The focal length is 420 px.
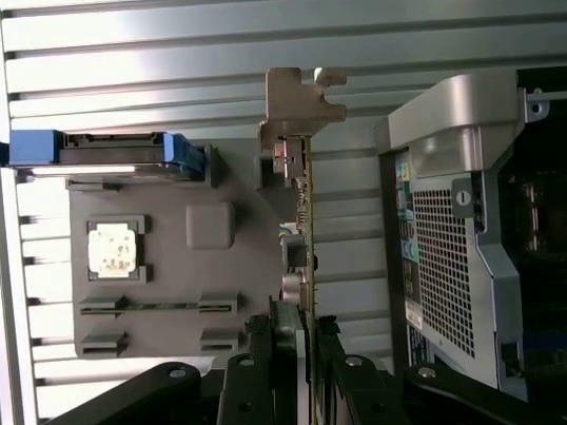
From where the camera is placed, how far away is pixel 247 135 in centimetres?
40.2

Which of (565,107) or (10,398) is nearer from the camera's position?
(565,107)

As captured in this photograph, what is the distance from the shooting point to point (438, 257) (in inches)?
12.41

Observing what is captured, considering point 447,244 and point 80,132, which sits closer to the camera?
point 447,244

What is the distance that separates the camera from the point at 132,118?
397 mm

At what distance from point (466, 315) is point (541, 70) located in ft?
0.515

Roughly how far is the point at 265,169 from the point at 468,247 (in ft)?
0.584

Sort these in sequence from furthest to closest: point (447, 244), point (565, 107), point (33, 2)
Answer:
point (33, 2)
point (447, 244)
point (565, 107)

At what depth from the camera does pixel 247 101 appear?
401 mm

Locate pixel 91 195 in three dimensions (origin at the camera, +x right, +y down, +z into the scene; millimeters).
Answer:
(-184, -16, 390)

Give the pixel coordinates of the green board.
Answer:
(304,248)

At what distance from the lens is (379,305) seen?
412 mm

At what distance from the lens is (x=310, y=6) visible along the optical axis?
15.79 inches

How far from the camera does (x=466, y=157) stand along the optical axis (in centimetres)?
25.2

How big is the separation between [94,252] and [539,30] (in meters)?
0.480

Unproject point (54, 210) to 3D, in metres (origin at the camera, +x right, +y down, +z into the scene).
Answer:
(-0.224, -0.002, 0.396)

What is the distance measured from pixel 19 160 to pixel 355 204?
0.284 metres

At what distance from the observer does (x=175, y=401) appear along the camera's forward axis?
9.4 centimetres
